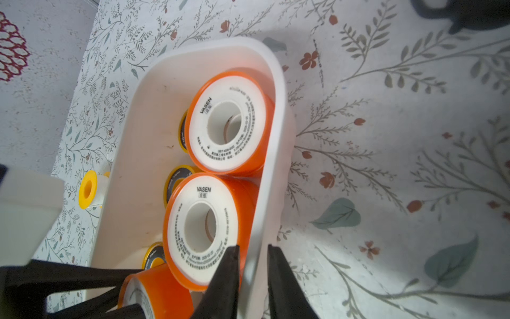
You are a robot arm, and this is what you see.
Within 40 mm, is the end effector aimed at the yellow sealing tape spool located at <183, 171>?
No
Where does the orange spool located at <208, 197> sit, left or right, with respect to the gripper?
Left
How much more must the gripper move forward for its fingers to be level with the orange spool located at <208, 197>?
1.5 in
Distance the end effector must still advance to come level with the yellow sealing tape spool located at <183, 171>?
3.9 in
